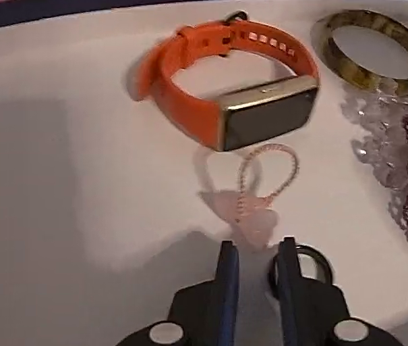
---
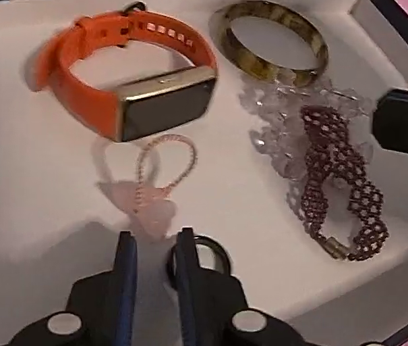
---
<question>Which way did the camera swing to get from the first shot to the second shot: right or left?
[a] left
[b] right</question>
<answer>b</answer>
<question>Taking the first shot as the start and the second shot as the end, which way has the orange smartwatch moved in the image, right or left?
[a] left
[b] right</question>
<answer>a</answer>
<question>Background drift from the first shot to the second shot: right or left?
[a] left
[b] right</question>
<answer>a</answer>
